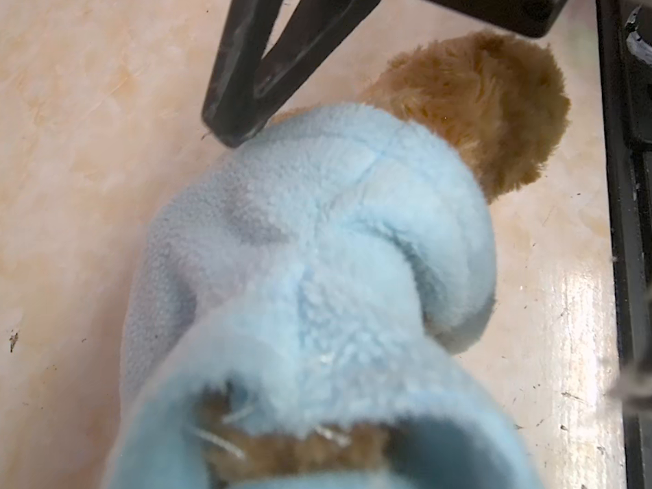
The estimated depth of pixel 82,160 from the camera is 40.7 cm.
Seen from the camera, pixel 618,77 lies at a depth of 38.2 cm.
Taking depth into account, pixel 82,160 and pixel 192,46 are 15.6 cm apart.
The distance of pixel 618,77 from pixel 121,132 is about 43.0 cm.
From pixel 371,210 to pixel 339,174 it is 1.0 cm.
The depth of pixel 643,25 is 36.7 cm.
